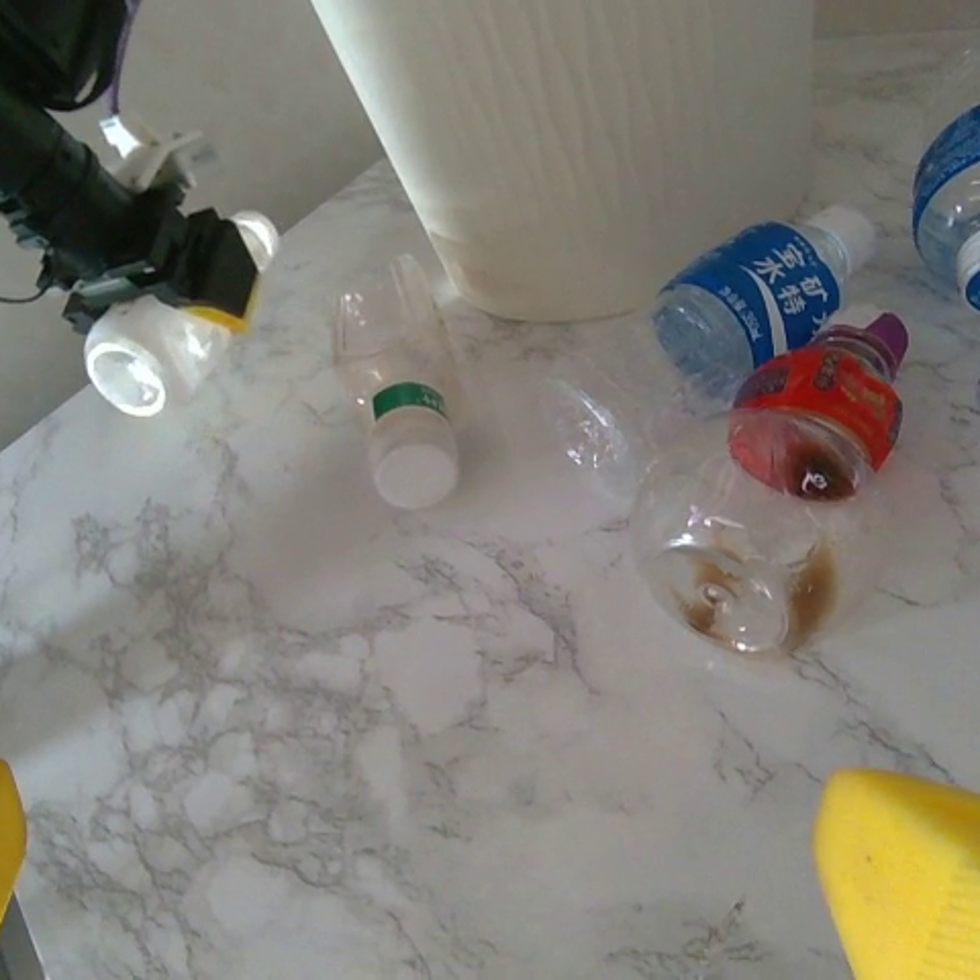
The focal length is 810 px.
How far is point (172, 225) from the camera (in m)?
0.438
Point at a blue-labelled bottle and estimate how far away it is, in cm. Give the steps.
Position in the image: (752, 301)
Edge pixels: (672, 358), (868, 218)
Size in pixels = sqrt((868 - 672)**2 + (358 - 218)**2) = 241 px
True size ~ 10.0 cm
Depth = focal length * true size / size in pixels = 810 * 10.0 / 241 = 33.6 cm
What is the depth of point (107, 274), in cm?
42.8
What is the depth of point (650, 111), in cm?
35.5
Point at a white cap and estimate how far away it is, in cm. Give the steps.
Position in the image: (411, 439)
Edge pixels: (407, 406), (419, 507)
Size in pixels = sqrt((419 - 407)**2 + (507 - 406)**2) = 102 px
True size ~ 4.6 cm
Depth = focal length * true size / size in pixels = 810 * 4.6 / 102 = 36.5 cm
